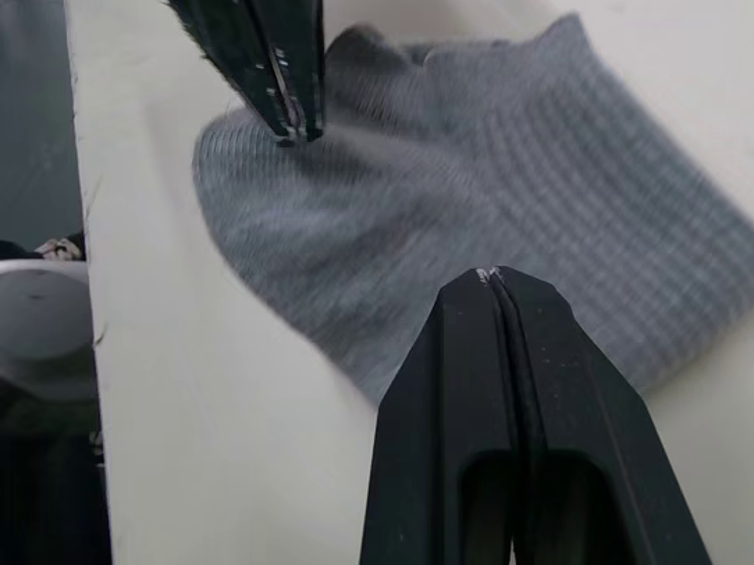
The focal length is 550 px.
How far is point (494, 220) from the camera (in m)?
0.124
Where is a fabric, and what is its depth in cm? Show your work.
Location: (465, 155)
Endpoints: (324, 349), (626, 93)
Apparent size = sqrt((626 - 324)**2 + (349 - 93)**2) = 396 px
True size ~ 9.2 cm
Depth = focal length * true size / apparent size = 550 * 9.2 / 396 = 12.8 cm
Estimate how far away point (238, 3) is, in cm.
8.9
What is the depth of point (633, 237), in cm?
11.8
